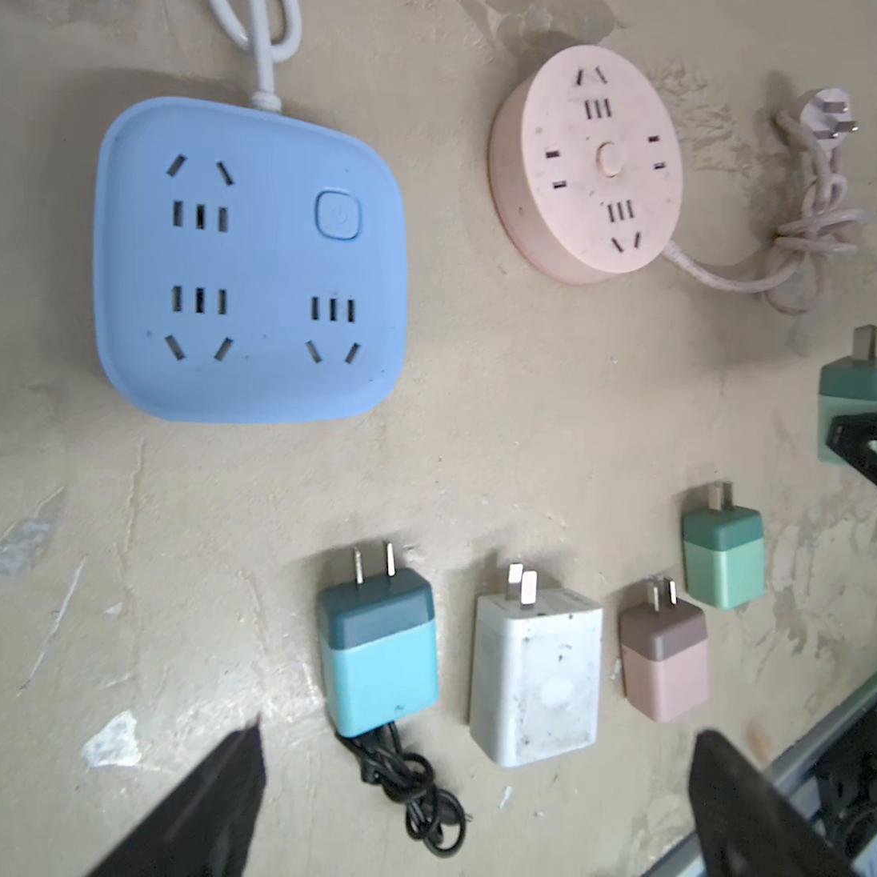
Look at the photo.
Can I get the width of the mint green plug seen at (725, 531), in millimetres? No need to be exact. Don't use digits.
forty-six millimetres
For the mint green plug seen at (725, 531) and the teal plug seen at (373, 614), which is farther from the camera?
the mint green plug
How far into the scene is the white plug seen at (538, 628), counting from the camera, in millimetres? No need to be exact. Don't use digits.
two hundred thirty millimetres
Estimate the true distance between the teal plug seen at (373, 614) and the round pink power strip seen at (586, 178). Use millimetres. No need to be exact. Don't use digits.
one hundred ninety-nine millimetres
